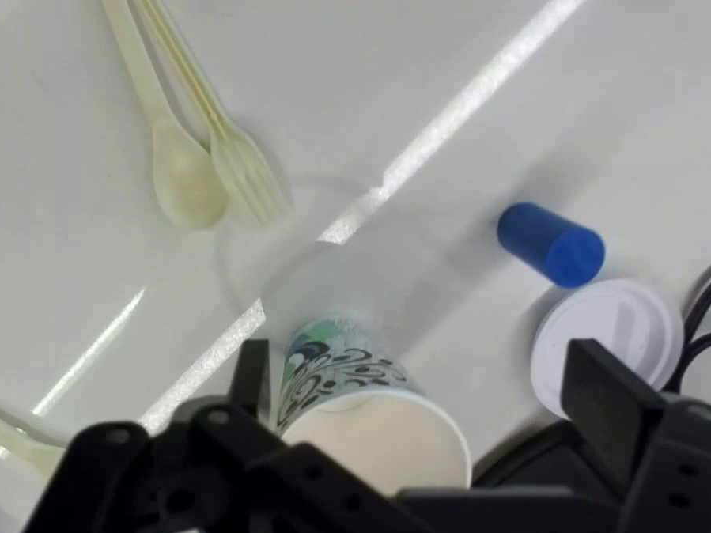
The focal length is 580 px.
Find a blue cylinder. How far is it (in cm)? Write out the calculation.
Location: (550, 243)
Opposite edges: (537, 271), (562, 216)
Size in the image = sqrt((562 - 537)^2 + (271 - 216)^2) = 60 px
Actual size ≈ 2.9 cm
Depth = focal length * actual size / size in the image = 580 * 2.9 / 60 = 28.0 cm
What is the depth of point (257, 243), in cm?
31.9
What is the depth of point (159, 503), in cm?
11.3
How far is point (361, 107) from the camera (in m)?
0.300
